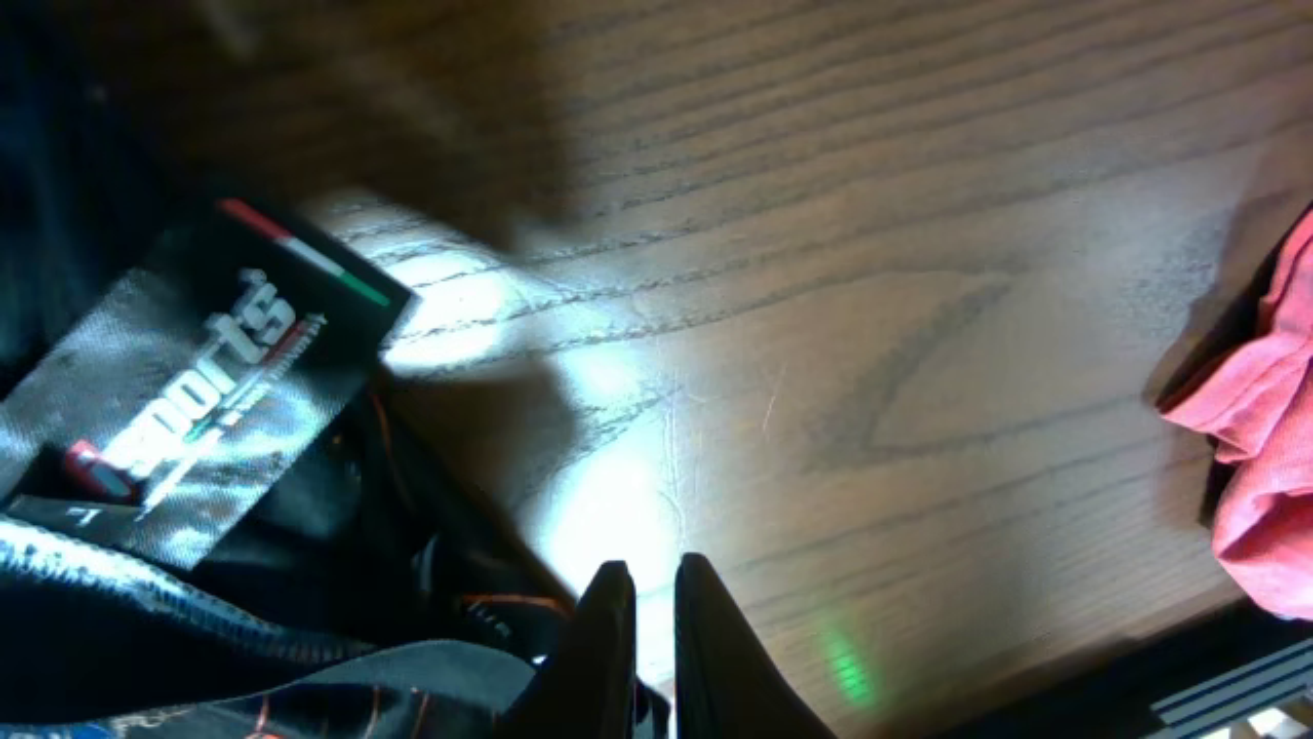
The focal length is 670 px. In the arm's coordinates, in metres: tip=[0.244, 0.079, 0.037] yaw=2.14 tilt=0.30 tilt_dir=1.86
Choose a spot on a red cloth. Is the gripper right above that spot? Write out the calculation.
Red cloth: pixel (1246, 401)
Going straight down, the gripper lands at: (578, 415)
Error right in the image ≈ 0.185 m
Error up in the image ≈ -0.021 m (measured parallel to the ground, though from here the point appears above the landing spot)
Image right, in the arm's axes = (cos(yaw), sin(yaw)) = (cos(2.14), sin(2.14)) = (-0.539, 0.842)
Image up, in the arm's axes = (-sin(yaw), cos(yaw)) = (-0.842, -0.539)
Move = error right × image right + error up × image up = 0.185 × (-0.539, 0.842) + (-0.021) × (-0.842, -0.539) = (-0.082, 0.167) m
New position = tip + move = (0.244, 0.079) + (-0.082, 0.167) = (0.162, 0.246) m
Length of the move = √((-0.082)² + 0.167²) = 0.186 m
Lined up (within 0.02 m)? 0.186 ≥ 0.02, so no
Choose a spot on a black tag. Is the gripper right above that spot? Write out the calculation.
Black tag: pixel (193, 382)
Going straight down, the gripper lands at: (578, 415)
Error right in the image ≈ -0.062 m
Error up in the image ≈ 0.023 m
Image right, in the arm's axes = (cos(yaw), sin(yaw)) = (cos(2.14), sin(2.14)) = (-0.539, 0.842)
Image up, in the arm's axes = (-sin(yaw), cos(yaw)) = (-0.842, -0.539)
Move = error right × image right + error up × image up = -0.062 × (-0.539, 0.842) + 0.023 × (-0.842, -0.539) = (0.014, -0.065) m
New position = tip + move = (0.244, 0.079) + (0.014, -0.065) = (0.258, 0.014) m
Length of the move = √(0.014² + (-0.065)²) = 0.066 m
Lined up (within 0.02 m)? 0.066 ≥ 0.02, so no
